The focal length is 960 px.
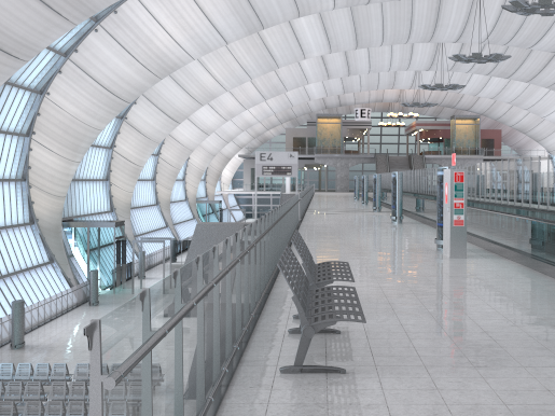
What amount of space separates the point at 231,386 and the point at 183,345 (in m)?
1.70

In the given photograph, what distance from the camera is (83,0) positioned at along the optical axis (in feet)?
106

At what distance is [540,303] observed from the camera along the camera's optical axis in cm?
1215

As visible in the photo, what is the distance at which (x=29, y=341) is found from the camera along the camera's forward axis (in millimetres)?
39299

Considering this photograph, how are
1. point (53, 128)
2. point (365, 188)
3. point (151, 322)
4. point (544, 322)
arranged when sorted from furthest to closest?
point (365, 188) → point (53, 128) → point (544, 322) → point (151, 322)

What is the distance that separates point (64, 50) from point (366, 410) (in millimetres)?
41183

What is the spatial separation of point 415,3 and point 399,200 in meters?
31.9

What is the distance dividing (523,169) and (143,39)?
2674 centimetres

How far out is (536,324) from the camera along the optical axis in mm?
10332

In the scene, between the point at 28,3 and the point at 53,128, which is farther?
the point at 53,128

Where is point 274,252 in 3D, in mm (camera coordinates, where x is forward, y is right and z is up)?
(16014, -47, -744)

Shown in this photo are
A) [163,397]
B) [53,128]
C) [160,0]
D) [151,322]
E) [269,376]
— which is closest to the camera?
[151,322]

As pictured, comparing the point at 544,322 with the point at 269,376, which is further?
the point at 544,322

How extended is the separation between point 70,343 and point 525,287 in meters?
27.8

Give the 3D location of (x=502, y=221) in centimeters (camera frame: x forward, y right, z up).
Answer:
(2021, 482, -29)

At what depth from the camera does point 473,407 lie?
6576 mm

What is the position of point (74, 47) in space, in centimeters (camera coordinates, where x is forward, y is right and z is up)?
(4584, -957, 759)

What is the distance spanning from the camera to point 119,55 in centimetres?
4753

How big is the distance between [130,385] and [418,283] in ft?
35.0

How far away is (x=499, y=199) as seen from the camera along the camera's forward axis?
93.8 ft

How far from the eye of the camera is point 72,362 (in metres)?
34.7

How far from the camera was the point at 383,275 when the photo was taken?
15.8 metres
